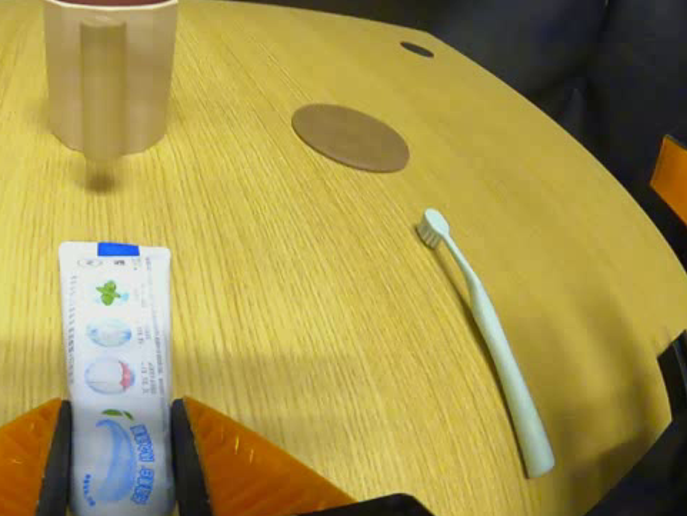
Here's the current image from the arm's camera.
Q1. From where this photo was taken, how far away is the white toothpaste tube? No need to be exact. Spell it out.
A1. one hundred twenty-four millimetres

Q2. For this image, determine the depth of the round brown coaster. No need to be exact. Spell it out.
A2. three hundred fifty millimetres

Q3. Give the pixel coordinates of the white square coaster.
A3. no white square coaster in this image

